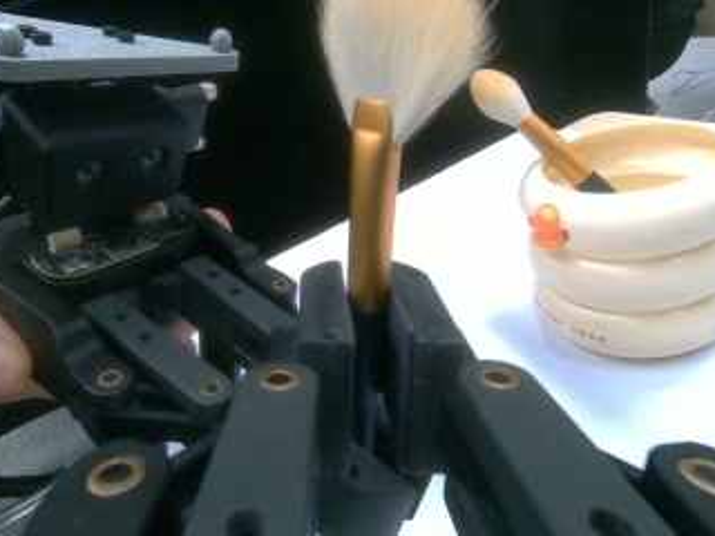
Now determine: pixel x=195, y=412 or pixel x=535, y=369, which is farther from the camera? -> Pixel x=535, y=369
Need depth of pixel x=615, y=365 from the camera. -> 0.272 metres
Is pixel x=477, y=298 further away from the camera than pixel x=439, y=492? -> Yes
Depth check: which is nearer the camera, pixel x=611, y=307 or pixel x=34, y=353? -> Pixel x=34, y=353
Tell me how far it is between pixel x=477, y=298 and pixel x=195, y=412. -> 0.268 metres
